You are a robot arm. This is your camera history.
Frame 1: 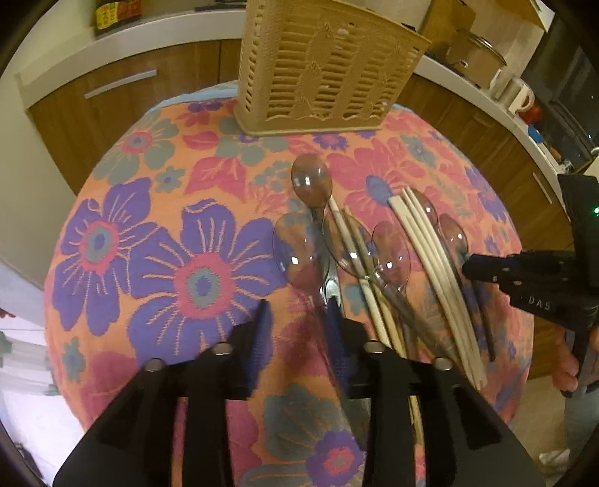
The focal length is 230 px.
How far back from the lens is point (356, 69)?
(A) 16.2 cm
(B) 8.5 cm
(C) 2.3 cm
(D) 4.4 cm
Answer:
(A)
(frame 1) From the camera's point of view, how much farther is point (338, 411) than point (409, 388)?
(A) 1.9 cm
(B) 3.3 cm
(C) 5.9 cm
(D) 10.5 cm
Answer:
(C)
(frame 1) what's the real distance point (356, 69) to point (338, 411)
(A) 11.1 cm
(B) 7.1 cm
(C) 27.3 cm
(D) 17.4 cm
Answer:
(C)
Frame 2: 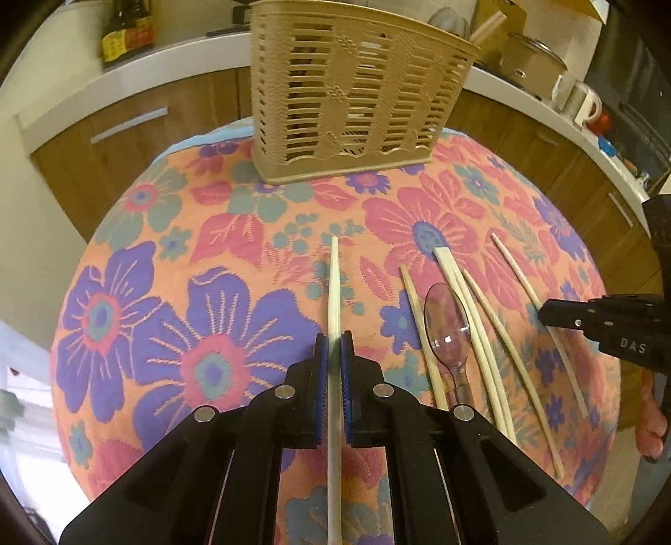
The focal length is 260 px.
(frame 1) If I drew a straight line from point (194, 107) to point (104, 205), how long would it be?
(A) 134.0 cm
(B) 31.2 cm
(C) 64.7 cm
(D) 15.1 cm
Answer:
(D)
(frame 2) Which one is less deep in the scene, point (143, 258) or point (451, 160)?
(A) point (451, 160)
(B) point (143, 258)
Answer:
(B)
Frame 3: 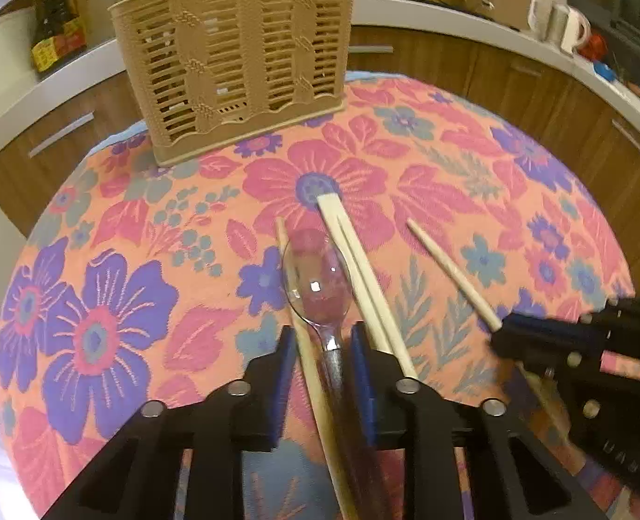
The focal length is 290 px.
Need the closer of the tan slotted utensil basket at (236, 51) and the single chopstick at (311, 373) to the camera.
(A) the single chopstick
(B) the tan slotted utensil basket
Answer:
(A)
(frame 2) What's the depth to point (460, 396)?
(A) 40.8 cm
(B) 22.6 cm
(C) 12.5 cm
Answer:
(C)
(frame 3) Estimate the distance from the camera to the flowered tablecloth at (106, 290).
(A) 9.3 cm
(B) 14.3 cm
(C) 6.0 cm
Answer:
(B)
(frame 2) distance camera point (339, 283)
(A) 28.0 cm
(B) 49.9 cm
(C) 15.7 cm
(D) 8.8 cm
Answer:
(C)
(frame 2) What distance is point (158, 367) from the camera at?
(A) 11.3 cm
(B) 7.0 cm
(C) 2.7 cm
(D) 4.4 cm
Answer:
(A)
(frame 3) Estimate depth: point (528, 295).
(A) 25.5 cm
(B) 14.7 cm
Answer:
(B)
